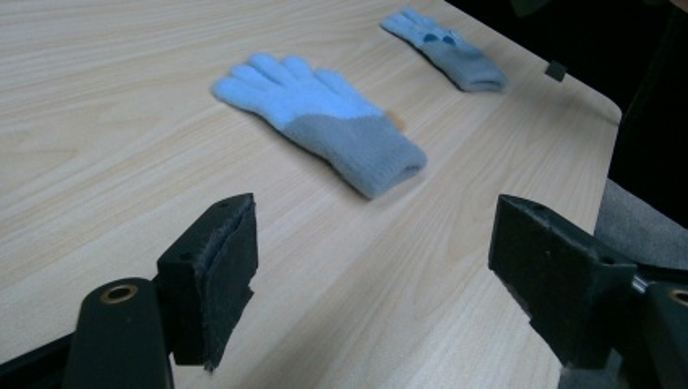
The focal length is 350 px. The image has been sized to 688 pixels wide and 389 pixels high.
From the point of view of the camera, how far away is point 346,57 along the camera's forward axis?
29.0 cm

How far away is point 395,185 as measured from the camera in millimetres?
209

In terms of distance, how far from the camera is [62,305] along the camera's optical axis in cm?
12.4

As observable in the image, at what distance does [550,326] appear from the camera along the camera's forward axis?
0.250 feet

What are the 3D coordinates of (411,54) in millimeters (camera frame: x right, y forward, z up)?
(63, 329, 132)

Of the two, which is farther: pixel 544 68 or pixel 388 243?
pixel 544 68

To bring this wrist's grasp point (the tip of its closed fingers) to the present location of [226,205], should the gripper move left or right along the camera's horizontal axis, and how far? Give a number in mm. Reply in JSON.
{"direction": "left", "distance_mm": 40}

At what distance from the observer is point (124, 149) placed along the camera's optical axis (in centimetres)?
17.2

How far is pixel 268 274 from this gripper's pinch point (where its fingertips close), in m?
0.06

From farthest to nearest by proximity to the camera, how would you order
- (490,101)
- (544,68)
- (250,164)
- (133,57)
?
1. (544,68)
2. (490,101)
3. (133,57)
4. (250,164)

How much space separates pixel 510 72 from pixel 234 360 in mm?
376

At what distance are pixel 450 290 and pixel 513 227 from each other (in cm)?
9.5

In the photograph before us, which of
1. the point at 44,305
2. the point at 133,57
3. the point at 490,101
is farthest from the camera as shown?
the point at 490,101

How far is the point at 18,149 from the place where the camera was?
0.513ft

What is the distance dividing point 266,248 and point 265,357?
47 mm

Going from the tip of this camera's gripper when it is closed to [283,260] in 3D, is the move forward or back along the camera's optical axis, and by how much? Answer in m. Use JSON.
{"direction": "forward", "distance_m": 0.046}

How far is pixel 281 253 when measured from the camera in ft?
0.53

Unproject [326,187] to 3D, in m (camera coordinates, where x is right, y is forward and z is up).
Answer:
(-0.010, 0.195, 0.004)

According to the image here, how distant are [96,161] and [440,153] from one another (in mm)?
200

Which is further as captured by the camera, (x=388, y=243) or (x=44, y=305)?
(x=388, y=243)

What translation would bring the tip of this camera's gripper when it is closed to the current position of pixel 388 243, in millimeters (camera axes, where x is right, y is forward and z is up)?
(13, 69, -18)

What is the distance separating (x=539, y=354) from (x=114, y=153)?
0.23 metres

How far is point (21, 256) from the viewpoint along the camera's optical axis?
130 millimetres

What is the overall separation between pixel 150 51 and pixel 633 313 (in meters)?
0.27

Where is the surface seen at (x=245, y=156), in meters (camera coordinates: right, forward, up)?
(-0.054, 0.192, 0.021)

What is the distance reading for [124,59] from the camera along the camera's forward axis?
21.2 centimetres
